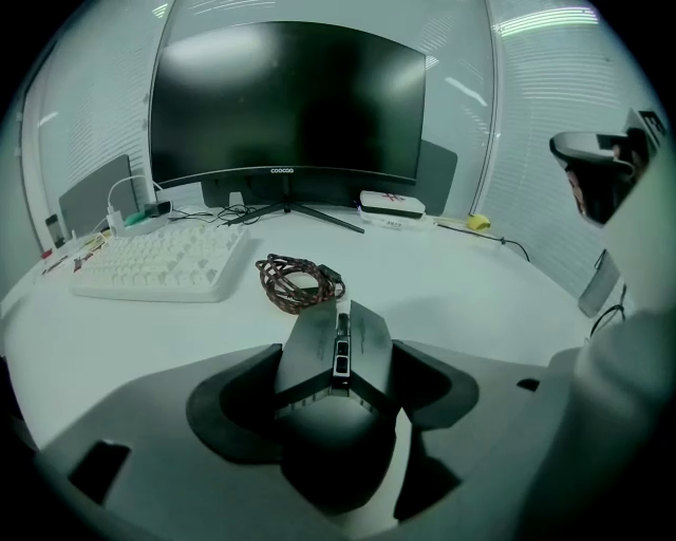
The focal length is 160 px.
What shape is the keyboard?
Roughly rectangular

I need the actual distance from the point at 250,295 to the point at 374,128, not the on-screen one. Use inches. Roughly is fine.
Around 15 in.

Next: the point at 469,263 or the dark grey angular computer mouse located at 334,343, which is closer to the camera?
The dark grey angular computer mouse located at 334,343.

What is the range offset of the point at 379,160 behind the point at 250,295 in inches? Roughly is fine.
Around 6 in.

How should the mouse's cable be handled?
Keep the braided cable loosely coiled and avoid pulling or snagging it.

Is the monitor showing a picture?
No, the monitor's screen is dark.

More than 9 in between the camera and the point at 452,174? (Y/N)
Y.

